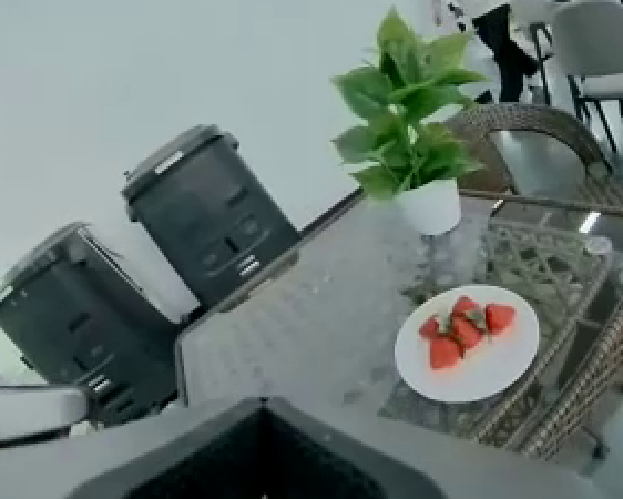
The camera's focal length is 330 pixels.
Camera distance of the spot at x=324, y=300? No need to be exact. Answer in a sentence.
It's 58 cm away.
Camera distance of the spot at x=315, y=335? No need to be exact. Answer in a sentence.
It's 52 cm away.
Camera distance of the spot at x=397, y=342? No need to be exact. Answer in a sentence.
It's 39 cm away.
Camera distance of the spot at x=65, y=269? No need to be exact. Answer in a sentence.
It's 123 cm away.
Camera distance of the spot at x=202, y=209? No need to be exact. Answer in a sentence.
It's 140 cm away.
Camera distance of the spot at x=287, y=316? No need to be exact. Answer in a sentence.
It's 60 cm away.
